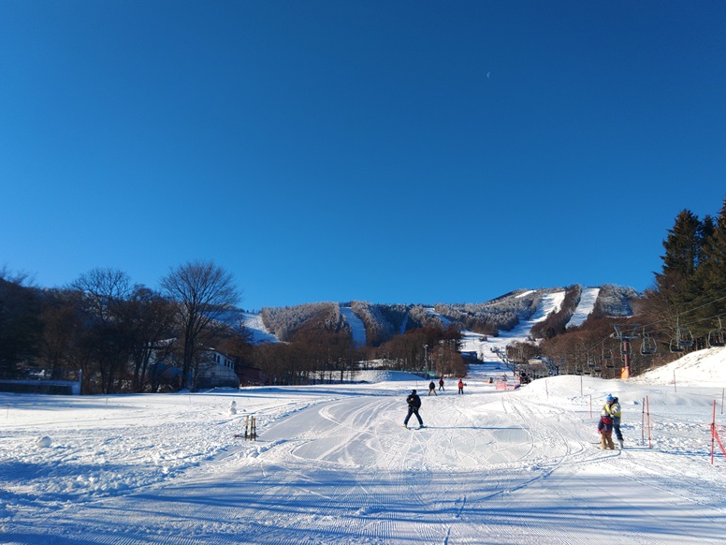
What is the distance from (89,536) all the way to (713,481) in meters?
12.1

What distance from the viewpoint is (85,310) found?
56367 millimetres

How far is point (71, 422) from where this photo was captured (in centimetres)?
2101

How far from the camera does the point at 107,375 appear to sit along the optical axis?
58.0 meters

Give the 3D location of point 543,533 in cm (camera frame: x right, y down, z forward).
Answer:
(259, 375, 673)

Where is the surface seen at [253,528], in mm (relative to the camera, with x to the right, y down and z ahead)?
(-1570, 3660, 6748)

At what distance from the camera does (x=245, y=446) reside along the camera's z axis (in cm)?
1448

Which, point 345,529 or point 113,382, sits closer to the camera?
point 345,529

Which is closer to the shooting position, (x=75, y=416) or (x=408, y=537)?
(x=408, y=537)

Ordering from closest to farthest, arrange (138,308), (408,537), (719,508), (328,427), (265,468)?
(408,537)
(719,508)
(265,468)
(328,427)
(138,308)

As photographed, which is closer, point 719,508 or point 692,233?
point 719,508

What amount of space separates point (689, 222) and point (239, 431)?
6124 cm

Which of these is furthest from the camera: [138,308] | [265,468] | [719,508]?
[138,308]

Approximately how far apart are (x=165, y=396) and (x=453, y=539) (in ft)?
126

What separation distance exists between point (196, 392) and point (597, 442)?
40645 mm

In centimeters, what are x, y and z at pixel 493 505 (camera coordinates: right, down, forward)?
(229, 409, 825)

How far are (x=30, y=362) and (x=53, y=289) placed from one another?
16.2 m

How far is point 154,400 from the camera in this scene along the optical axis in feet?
118

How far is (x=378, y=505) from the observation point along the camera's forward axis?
8.12 m

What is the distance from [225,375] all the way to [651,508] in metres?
71.6

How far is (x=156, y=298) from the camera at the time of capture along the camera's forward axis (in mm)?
57211

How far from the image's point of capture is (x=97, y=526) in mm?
6686

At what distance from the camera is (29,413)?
25.0 m
